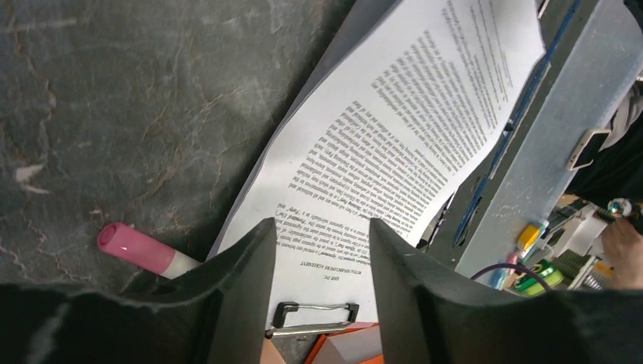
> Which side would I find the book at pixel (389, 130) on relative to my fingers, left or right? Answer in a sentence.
To center on the book at pixel (389, 130), the arm must translate right.
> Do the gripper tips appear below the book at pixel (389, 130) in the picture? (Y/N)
Y.
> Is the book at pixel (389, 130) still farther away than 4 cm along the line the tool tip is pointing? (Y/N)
Y.
